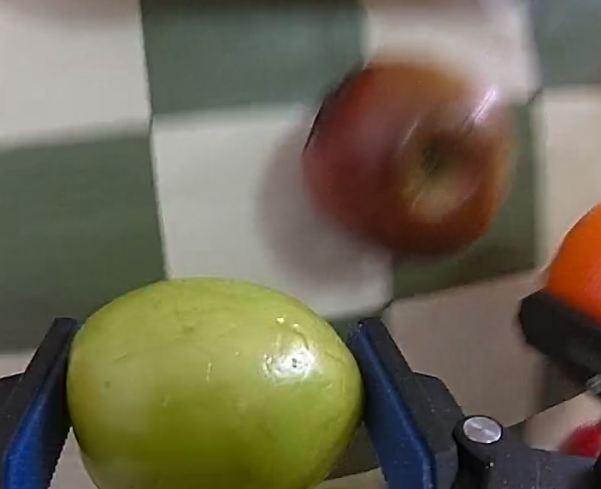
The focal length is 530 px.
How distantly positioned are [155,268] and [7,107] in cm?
7.3

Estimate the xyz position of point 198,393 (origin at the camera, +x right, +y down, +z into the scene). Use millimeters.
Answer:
(-16, 25, 83)

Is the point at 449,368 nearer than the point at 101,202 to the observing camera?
No

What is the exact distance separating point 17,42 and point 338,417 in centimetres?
14.5

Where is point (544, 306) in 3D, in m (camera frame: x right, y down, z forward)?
(0.077, 0.021, 0.152)

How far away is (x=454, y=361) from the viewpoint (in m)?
0.204

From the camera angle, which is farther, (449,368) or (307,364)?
(449,368)

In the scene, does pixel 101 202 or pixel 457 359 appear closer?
pixel 101 202

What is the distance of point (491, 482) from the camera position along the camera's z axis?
0.229 feet

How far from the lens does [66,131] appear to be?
0.153 m

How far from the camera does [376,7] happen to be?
0.169 meters

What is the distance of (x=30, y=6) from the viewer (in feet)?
0.459

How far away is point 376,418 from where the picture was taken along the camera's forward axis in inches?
4.03

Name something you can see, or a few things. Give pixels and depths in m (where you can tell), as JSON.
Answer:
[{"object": "red apple", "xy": [411, 156]}, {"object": "smooth green round fruit", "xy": [215, 399], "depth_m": 0.083}]

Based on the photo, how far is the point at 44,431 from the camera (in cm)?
8.1

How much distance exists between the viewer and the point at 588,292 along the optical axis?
144 mm

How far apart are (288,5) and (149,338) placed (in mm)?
124

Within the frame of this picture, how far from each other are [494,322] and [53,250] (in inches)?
6.73
